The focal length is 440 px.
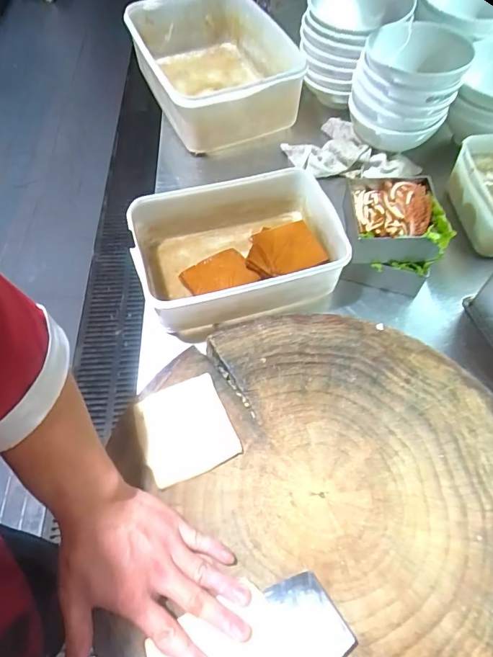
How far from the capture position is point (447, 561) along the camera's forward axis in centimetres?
41.8

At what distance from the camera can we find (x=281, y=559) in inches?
16.72

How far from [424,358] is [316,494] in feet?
0.670

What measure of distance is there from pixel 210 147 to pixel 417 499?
2.344 feet

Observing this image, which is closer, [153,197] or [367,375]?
[367,375]

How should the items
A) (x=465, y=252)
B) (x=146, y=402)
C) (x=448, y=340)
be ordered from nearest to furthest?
(x=146, y=402) < (x=448, y=340) < (x=465, y=252)

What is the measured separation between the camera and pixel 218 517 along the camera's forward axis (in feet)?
1.445

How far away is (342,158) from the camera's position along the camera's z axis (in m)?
0.814

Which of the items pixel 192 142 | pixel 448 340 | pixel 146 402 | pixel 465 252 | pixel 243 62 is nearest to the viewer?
pixel 146 402

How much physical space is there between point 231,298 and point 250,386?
13.5cm

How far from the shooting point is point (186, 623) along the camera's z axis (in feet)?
1.248

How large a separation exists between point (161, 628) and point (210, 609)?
43 millimetres

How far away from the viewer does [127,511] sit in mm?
394

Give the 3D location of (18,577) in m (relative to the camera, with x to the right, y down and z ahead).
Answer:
(-0.251, 0.274, 0.483)

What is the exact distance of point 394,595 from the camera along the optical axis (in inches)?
15.98

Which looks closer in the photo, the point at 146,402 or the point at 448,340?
the point at 146,402

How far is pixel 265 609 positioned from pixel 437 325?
462 mm

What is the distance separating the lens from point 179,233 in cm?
73.2

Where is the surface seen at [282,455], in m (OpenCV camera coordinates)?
(0.039, 0.137, 0.474)

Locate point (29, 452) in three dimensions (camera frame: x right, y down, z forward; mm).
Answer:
(-166, 95, 335)

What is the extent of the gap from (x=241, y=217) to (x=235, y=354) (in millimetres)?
306

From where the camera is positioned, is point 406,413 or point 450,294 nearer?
point 406,413

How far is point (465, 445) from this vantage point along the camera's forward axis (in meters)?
0.469
